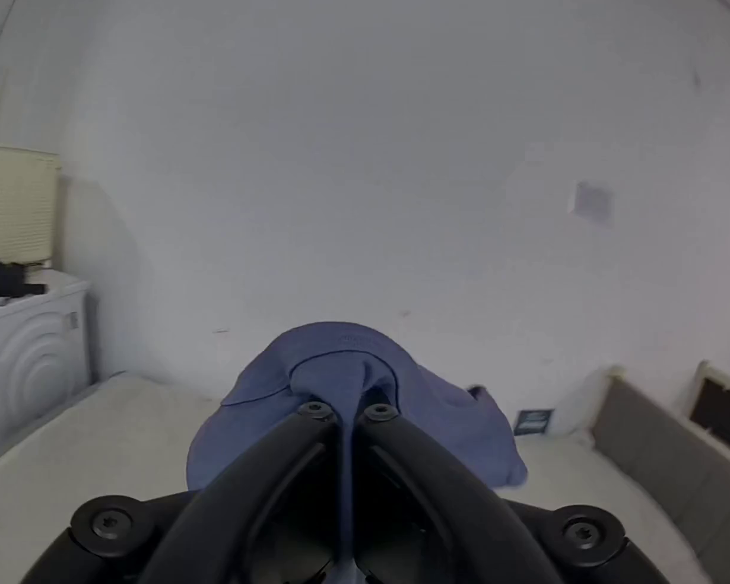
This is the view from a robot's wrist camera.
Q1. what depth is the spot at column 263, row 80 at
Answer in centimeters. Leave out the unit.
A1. 98.5

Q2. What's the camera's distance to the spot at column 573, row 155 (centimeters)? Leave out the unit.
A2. 103.4

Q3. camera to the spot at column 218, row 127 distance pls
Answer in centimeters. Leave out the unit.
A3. 102.6

